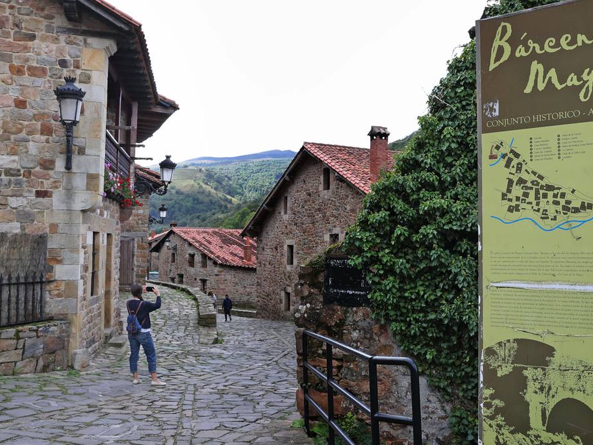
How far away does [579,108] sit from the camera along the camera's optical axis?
96.8 inches

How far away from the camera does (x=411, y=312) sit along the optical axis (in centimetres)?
576

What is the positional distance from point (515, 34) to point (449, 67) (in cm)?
329

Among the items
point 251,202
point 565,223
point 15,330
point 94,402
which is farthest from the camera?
point 251,202

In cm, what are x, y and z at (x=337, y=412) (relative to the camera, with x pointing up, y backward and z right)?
(-191, -592, 42)

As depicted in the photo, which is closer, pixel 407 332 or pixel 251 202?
pixel 407 332

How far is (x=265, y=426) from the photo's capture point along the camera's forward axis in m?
5.76

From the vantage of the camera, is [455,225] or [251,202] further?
[251,202]

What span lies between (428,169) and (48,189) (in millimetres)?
5995

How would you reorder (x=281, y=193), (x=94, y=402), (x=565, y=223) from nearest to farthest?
1. (x=565, y=223)
2. (x=94, y=402)
3. (x=281, y=193)

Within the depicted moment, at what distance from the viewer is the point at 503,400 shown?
266 centimetres

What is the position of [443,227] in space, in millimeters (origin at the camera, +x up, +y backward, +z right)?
(-52, -5609, 1438)

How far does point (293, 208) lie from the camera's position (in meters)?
22.4

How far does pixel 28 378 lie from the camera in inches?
321

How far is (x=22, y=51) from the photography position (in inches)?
358

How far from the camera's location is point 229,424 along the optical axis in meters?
5.89

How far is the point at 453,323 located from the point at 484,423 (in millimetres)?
2874

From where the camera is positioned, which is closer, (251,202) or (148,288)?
(148,288)

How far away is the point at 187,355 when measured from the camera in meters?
11.1

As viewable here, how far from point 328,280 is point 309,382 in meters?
1.03

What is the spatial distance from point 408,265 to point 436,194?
761 mm

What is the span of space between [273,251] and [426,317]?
19.0m

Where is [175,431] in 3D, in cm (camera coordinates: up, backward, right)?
(-196, -564, -113)
